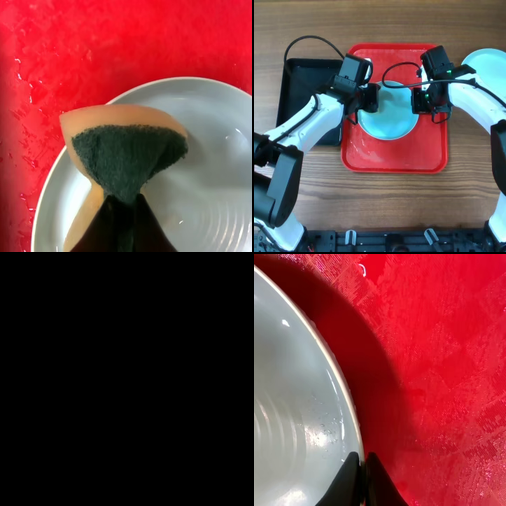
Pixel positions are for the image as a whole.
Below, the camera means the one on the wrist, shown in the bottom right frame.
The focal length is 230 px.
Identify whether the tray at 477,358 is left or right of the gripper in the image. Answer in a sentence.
From the hand's current position, the tray at 477,358 is to the right.

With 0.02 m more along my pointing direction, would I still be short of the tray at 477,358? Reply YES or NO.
NO

